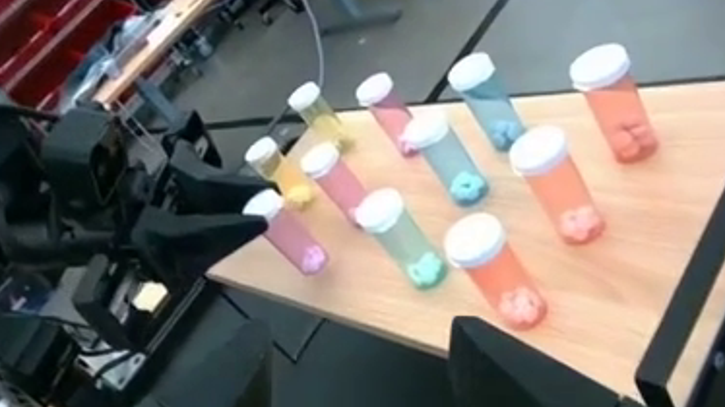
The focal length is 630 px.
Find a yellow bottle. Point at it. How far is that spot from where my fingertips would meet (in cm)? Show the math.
Where the fingertips would meet: pixel (360, 340), depth ≈ 10.9 cm
Yellow bottle: pixel (268, 161), depth ≈ 49.3 cm
Ahead = object depth − fingertip depth = 49.3 − 10.9 = 38.4 cm
Right of the fingertips ≈ -3.5 cm
Down from the fingertips ≈ -7.5 cm
Distance = √(ahead² + right² + down²) = √(38.4² + (-3.5)² + (-7.5)²) = 39.3 cm
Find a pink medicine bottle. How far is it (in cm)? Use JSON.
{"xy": [599, 72], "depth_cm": 30.4}
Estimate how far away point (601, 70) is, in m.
0.30
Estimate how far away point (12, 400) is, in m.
0.69
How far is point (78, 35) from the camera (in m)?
4.35
